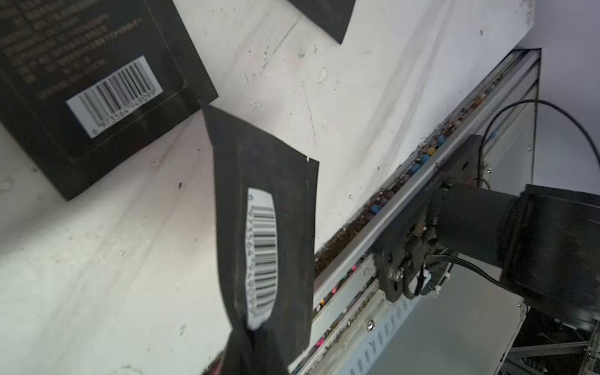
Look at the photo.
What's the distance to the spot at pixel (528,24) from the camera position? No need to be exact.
45 centimeters
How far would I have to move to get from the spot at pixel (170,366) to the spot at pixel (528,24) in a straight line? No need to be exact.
55 centimeters
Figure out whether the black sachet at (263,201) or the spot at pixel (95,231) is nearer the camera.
the black sachet at (263,201)
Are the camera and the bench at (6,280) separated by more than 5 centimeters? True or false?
true
